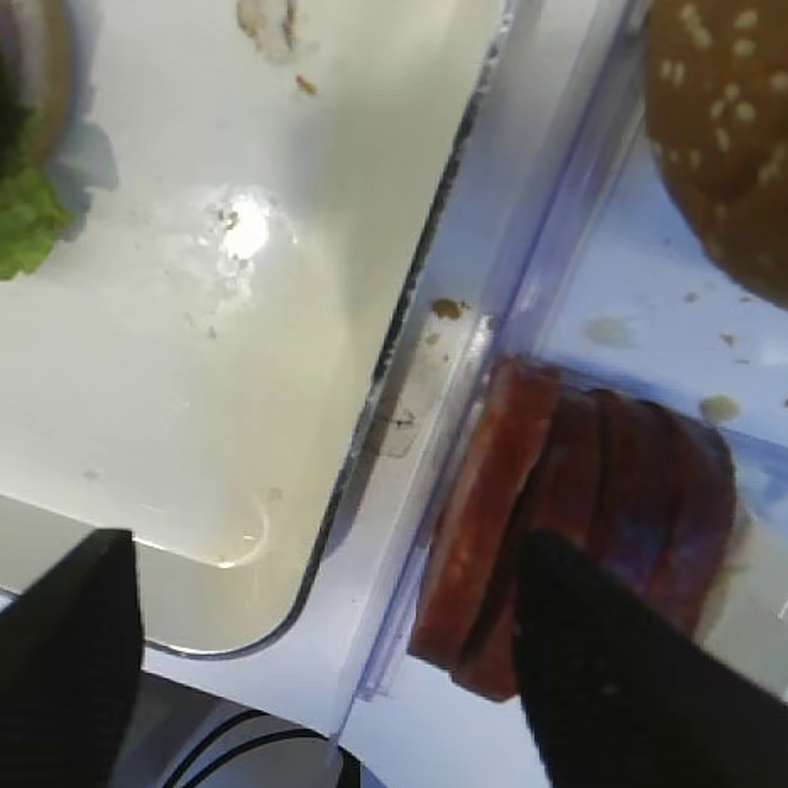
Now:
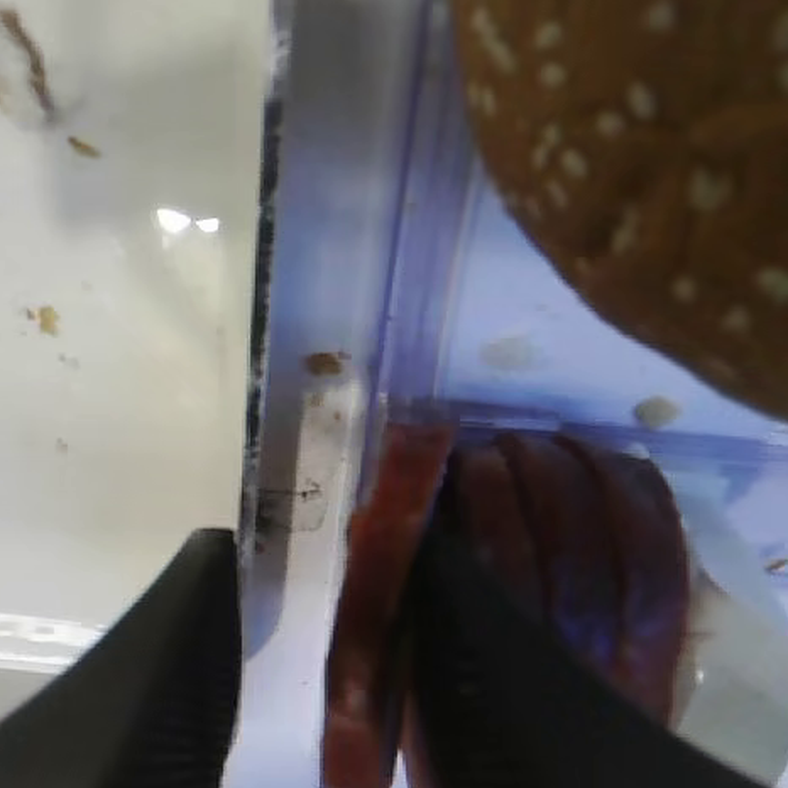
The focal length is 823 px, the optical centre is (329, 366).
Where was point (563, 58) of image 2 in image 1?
[754, 36]
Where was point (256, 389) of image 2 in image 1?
[406, 299]
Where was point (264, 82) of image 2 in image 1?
[465, 61]
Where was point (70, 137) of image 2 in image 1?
[297, 75]
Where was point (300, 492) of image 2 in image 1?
[395, 421]
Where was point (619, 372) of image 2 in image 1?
[695, 368]
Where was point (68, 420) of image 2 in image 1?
[223, 313]
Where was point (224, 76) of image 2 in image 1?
[434, 50]
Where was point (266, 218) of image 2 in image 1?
[454, 158]
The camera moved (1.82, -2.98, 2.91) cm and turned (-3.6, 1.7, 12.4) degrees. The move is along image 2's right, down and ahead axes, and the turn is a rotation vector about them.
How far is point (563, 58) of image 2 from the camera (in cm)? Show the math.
In image 1: (754, 36)
Lens distortion: small
With the camera's turn undone = (754, 36) rotated by (3.6, -1.7, -12.4) degrees = (649, -104)
Shift in y = -104 − 58 = -162 px
Pixels from centre = -104 − 366 = -470 px
Depth = (focal length × move down − pixels from centre × move ahead) ÷ shift = (823 × (-2.98) − (-470) × 2.91) ÷ (-162) = (-2452.54 − (-1367.7)) ÷ (-162) = -1084.84 ÷ (-162) = 6.7 cm
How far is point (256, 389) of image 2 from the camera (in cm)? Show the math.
In image 1: (406, 299)
Lens distortion: small
With the camera's turn undone = (406, 299) rotated by (3.6, -1.7, -12.4) degrees = (360, 235)
Shift in y = 235 − 389 = -154 px
Pixels from centre = 235 − 366 = -131 px
Depth = (focal length × move down − pixels from centre × move ahead) ÷ shift = (823 × (-2.98) − (-131) × 2.91) ÷ (-154) = (-2452.54 − (-381.21)) ÷ (-154) = -2071.33 ÷ (-154) = 13.5 cm
